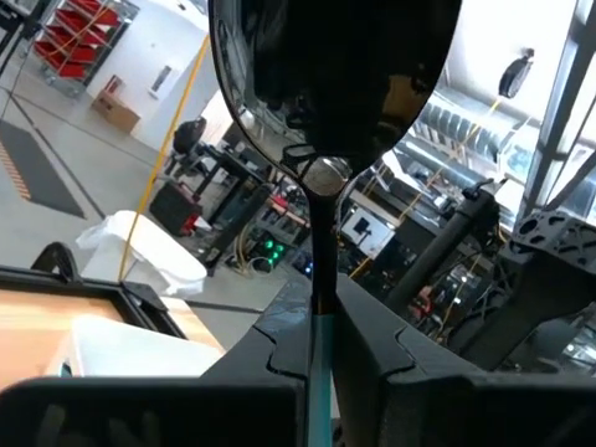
Input: Relative to the camera, is the spot at column 209, row 170 nearer than the black-headed spoon at column 324, row 112? Return JSON.
Output: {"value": false}
Input: Please tell me the depth of the spot at column 281, row 334 as seen from the camera. I need it in metres. Return JSON.
Output: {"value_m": 0.07}
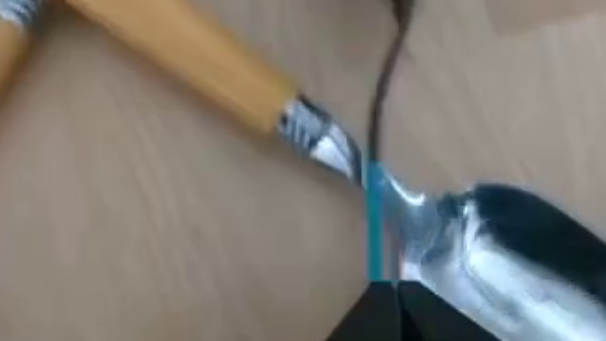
Input: Please tell me the depth of the thin blue strip at column 375, row 227 as seen from the camera. I need it in metres. Return JSON.
Output: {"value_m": 0.14}
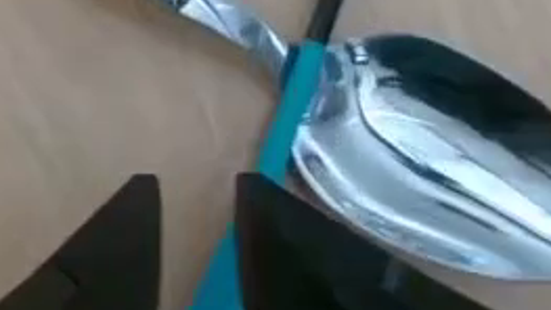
Input: Please tell me the depth of the spot at column 59, row 300 as seen from the camera. I need it in metres. Return JSON.
Output: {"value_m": 0.06}
